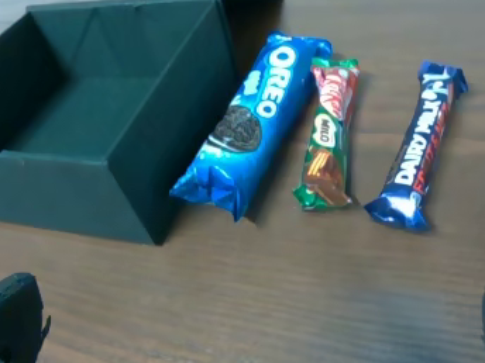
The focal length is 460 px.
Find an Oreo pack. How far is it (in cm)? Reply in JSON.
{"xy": [220, 179], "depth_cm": 27.3}
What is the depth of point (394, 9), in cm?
44.8
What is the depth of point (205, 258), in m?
0.280
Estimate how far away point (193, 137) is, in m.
0.329
